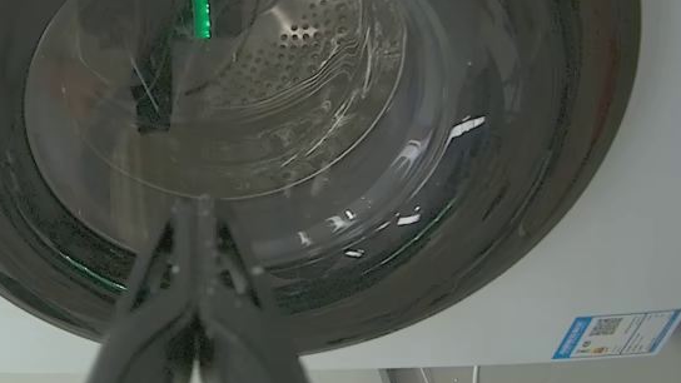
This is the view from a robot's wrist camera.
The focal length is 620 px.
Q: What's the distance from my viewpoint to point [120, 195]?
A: 48.9 cm.
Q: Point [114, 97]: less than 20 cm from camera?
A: Nope
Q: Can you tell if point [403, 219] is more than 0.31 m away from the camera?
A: Yep
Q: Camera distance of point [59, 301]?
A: Its depth is about 48.2 cm.
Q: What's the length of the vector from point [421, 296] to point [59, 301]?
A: approx 30.5 cm
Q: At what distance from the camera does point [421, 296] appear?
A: 55.2 cm.
